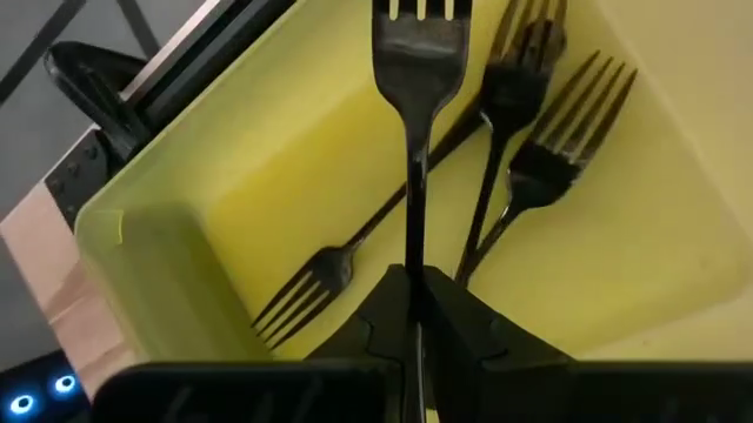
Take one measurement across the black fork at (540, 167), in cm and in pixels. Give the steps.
Actual size ~ 2.5 cm
Endpoints: (518, 152), (569, 187)
Apparent size = sqrt((569 - 518)**2 + (187 - 152)**2) = 62 px
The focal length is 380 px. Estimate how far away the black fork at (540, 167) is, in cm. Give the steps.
Depth = focal length * actual size / apparent size = 380 * 2.5 / 62 = 15.3 cm
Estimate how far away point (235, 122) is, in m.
0.200
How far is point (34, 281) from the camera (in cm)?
31.6
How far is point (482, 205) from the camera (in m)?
0.176
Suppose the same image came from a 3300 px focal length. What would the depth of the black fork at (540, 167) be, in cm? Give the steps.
Depth = focal length * actual size / apparent size = 3300 * 2.5 / 62 = 133.1 cm
